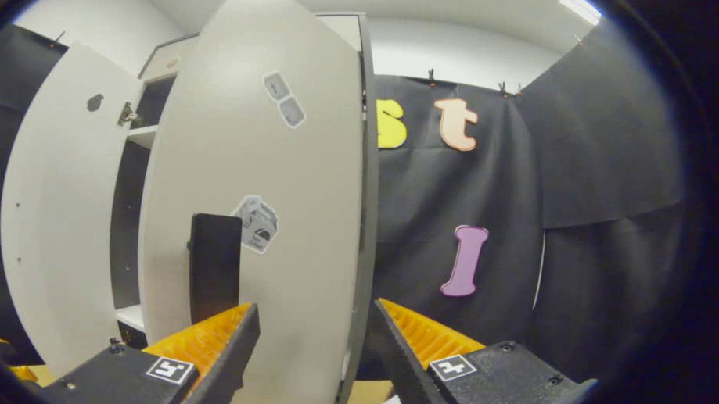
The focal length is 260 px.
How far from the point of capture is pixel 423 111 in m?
0.989

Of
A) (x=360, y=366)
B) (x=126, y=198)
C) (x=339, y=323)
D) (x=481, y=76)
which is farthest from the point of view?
(x=481, y=76)

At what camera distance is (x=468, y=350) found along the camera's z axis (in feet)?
0.278

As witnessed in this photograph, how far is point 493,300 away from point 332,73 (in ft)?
3.267

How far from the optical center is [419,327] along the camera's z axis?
11.1 centimetres

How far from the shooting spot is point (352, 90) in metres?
0.337

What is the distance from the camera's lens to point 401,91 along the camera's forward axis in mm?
1013

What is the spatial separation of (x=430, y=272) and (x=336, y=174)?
72.0 cm

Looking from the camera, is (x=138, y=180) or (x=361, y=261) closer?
(x=361, y=261)

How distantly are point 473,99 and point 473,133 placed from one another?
0.682 ft

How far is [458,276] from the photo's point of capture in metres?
0.854

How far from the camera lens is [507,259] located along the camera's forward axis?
32.77 inches

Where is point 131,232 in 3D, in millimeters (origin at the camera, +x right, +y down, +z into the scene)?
(-500, 77, 380)

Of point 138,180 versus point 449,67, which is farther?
point 449,67

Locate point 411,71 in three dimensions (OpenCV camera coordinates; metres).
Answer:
(0.284, -0.698, 1.033)

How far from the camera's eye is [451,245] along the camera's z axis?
2.862 ft

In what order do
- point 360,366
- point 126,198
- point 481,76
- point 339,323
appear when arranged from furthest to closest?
point 481,76
point 360,366
point 126,198
point 339,323

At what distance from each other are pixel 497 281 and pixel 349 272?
0.805 metres

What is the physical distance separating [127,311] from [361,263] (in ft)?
1.742

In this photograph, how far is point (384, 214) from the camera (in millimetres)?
911

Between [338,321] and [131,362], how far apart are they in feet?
0.910

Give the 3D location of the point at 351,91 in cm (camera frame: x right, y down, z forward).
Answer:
(-0.4, -18.4, 33.5)

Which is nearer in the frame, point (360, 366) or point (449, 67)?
point (360, 366)
